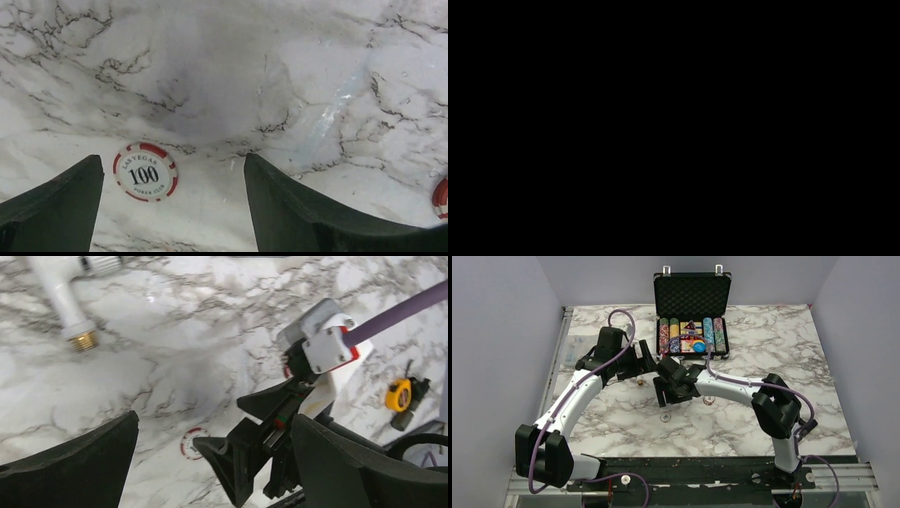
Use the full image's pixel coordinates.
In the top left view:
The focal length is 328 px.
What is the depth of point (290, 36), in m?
0.150
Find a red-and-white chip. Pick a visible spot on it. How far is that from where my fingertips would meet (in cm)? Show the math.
Where the fingertips would meet: at (173, 161), depth ≈ 14.9 cm
Red-and-white chip: at (145, 171), depth ≈ 19.8 cm
Forward = object depth − fingertip depth = 19.8 − 14.9 = 4.9 cm
Right of the fingertips ≈ -1.9 cm
Down from the fingertips ≈ 1.3 cm
Total distance = √(forward² + right² + down²) = √(4.9² + (-1.9)² + 1.3²) = 5.4 cm
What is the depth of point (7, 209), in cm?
8.7
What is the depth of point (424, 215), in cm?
17.4
